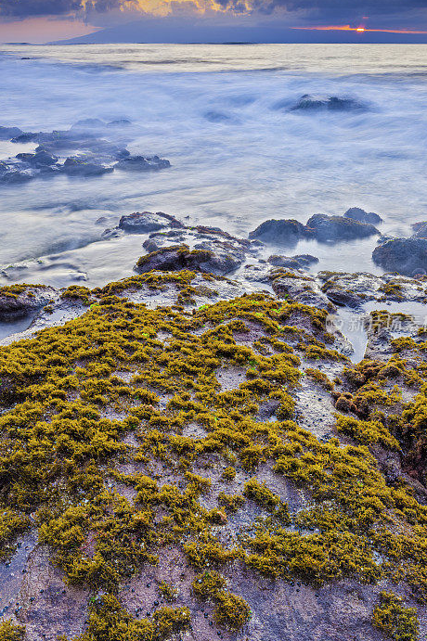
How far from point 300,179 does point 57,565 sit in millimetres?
27561

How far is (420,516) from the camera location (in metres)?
5.06

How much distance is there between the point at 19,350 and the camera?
7.61 metres

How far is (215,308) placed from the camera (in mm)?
9793

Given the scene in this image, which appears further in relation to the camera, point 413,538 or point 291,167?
point 291,167

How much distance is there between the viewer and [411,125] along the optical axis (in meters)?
36.1

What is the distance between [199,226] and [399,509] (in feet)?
50.1

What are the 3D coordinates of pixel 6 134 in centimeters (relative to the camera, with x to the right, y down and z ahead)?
(-2153, -1939, 3964)

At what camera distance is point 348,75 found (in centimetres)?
5882

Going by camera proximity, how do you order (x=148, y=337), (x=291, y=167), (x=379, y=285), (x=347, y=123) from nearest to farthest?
(x=148, y=337)
(x=379, y=285)
(x=291, y=167)
(x=347, y=123)

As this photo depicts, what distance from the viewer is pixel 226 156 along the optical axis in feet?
108

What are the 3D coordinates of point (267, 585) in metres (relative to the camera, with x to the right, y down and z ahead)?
(0.63, 3.08, 4.28)

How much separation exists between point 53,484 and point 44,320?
225 inches

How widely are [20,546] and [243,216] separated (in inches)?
755

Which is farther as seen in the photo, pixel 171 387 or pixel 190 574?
pixel 171 387

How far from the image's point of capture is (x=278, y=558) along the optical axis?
4454 millimetres

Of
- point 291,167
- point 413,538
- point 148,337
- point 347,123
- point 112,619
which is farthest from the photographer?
point 347,123

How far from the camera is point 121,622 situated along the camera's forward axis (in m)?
3.92

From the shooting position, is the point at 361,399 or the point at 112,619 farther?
the point at 361,399

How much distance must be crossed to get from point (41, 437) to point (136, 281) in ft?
21.3

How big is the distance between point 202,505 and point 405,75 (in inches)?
2866

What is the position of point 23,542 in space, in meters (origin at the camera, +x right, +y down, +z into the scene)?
(-2.31, 2.70, 4.58)

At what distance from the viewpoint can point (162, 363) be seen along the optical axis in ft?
24.9
